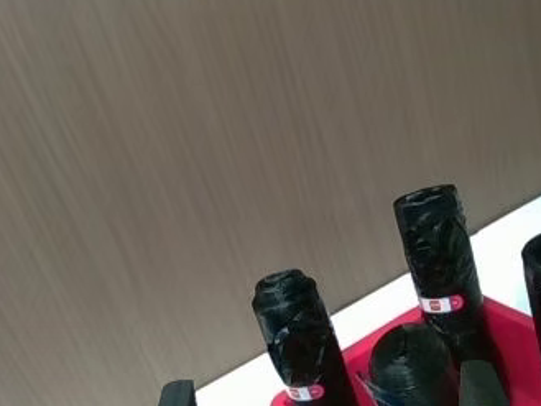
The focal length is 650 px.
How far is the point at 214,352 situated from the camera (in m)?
0.62

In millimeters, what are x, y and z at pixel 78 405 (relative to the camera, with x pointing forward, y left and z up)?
(571, 165, -174)

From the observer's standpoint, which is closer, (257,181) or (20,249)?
(20,249)

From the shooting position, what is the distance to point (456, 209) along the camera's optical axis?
0.44 meters

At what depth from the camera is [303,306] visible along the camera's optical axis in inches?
15.62

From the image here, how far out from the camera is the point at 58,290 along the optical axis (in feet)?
1.78

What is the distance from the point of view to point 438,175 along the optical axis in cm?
67.9

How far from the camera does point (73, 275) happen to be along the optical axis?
21.47 inches

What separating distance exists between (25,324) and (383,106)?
378 mm

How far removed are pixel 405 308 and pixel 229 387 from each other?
0.609ft

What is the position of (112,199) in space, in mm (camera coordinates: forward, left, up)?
(546, 131, 3)

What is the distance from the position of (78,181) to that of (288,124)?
0.19 metres

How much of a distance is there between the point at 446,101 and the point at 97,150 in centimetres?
35.3

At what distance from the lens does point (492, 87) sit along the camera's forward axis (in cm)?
68.2

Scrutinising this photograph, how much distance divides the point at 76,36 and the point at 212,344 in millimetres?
299

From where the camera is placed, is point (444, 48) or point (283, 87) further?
point (444, 48)

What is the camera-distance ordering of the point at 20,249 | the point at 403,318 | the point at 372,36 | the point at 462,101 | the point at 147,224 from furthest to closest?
the point at 462,101
the point at 372,36
the point at 147,224
the point at 20,249
the point at 403,318

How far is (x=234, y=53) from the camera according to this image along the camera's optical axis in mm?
561

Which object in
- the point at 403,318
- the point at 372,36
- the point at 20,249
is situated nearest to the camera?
the point at 403,318

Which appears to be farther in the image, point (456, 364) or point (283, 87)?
point (283, 87)

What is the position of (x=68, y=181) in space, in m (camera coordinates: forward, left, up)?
(0.529, 0.162, 0.018)

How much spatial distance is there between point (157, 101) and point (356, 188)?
21.6 centimetres

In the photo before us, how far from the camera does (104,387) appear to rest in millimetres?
577
